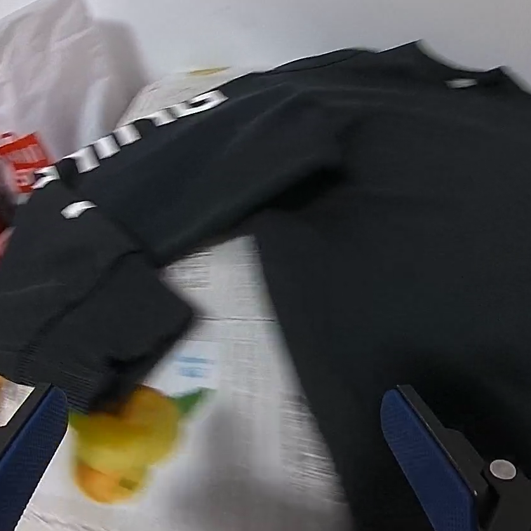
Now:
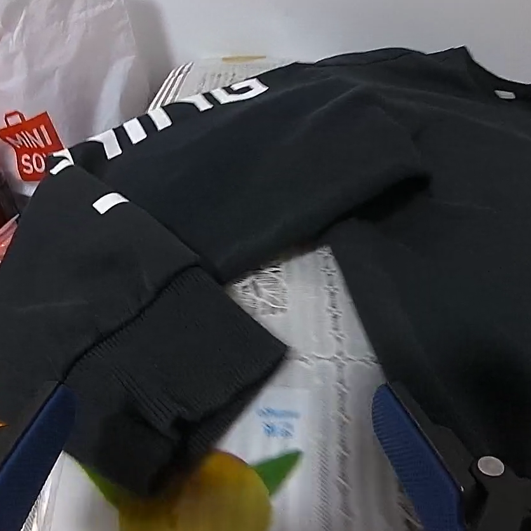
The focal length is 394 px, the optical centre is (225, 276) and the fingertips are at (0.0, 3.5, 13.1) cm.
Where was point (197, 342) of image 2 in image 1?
[132, 307]
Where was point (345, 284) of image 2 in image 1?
[260, 262]
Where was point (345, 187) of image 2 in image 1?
[262, 184]
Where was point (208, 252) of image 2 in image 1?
[151, 243]
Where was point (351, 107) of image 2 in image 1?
[290, 112]
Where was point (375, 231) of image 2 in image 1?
[291, 218]
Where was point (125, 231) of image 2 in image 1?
[89, 231]
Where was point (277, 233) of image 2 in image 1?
[204, 225]
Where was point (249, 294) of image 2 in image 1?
[180, 273]
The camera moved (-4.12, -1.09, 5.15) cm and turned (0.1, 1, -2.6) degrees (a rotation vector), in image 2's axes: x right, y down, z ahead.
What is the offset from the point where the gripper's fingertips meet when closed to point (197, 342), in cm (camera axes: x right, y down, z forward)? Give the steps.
In image 1: (132, 307)
Lens distortion: small
Without the rotation = (132, 307) rotated by (-0.1, -1, 2.6) degrees = (123, 303)
Parallax in x = 123 - 197 = -74 px
Pixels from centre = 123 - 225 = -102 px
Depth = (focal length × move right - pixels from centre × move ahead) / parallax = (394 × (-4.12) - (-102) × 5.15) / (-74) = (-1623.28 - (-525.3)) / (-74) = -1097.98 / (-74) = 14.8 cm
Right of the camera = (x - centre x) × depth / focal length = (197 - 225) × 14.8 / 394 = -1.1 cm
Down from the camera = (y - centre y) × depth / focal length = (342 - 276) × 14.8 / 394 = 2.5 cm
From the fingertips = (right, down, depth) - fingertips = (-1.1, 2.5, 14.8) - (0.0, 3.5, 13.1) = (-1.1, -1.0, 1.7) cm
Between the fingers? no
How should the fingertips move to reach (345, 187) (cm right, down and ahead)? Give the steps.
In image 1: (262, 184)
Lens distortion: small
Without the rotation = (262, 184) rotated by (-0.1, -1, 2.6) degrees = (259, 186)
Parallax in x = 259 - 345 = -86 px
Pixels from centre = 259 - 225 = 34 px
Depth = (focal length × move right - pixels from centre × move ahead) / parallax = (394 × (-4.12) - 34 × 5.15) / (-86) = (-1623.28 - 175.1) / (-86) = -1798.38 / (-86) = 20.9 cm
Right of the camera ≈ 6.7 cm
Down from the camera ≈ -5.0 cm
From the fingertips = (right, down, depth) - fingertips = (6.7, -5.0, 20.9) - (0.0, 3.5, 13.1) = (6.7, -8.5, 7.8) cm
Between the fingers? no
